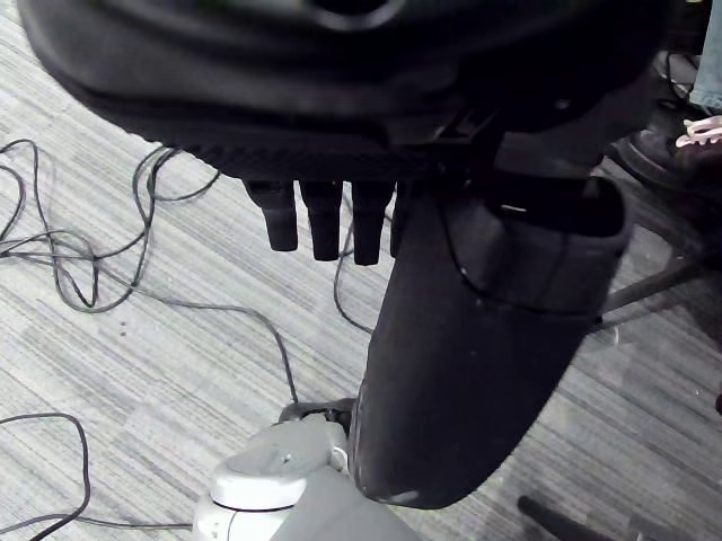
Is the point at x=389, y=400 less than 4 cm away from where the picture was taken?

No.

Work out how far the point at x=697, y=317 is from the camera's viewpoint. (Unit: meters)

Its depth is about 0.655 m.

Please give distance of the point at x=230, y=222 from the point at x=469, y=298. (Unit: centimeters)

About 63.6 cm apart.

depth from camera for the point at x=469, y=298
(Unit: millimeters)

I'd estimate 63 mm.

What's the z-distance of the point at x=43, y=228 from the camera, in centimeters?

Roughly 59.7 cm from the viewpoint.

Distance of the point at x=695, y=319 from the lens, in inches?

25.7 in, roughly.

